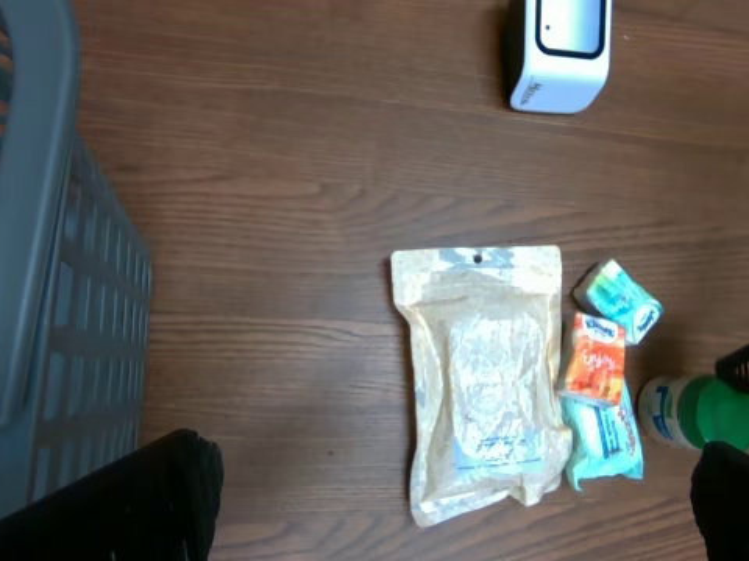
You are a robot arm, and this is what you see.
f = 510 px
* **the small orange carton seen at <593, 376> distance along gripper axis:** 28.8 cm
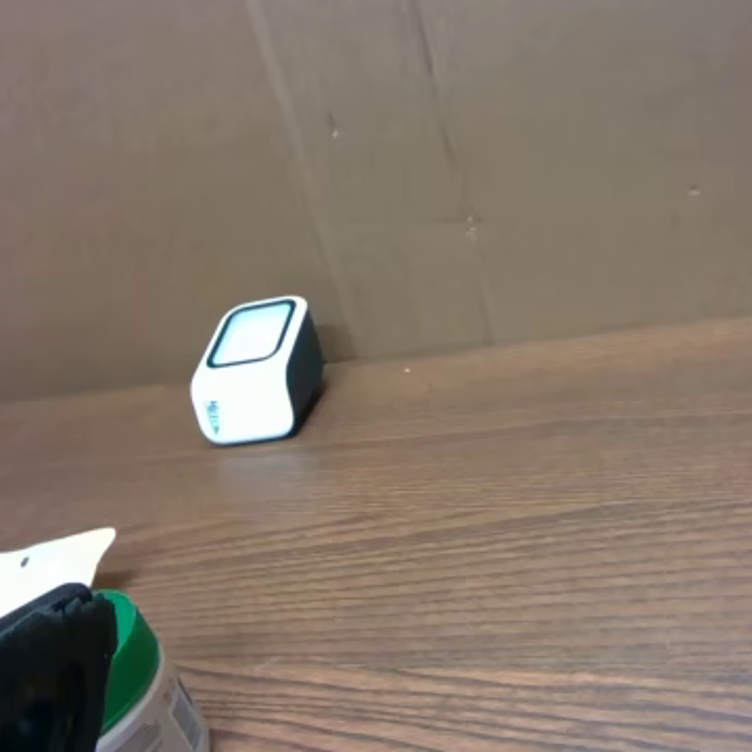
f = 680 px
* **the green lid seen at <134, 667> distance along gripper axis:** 11.8 cm
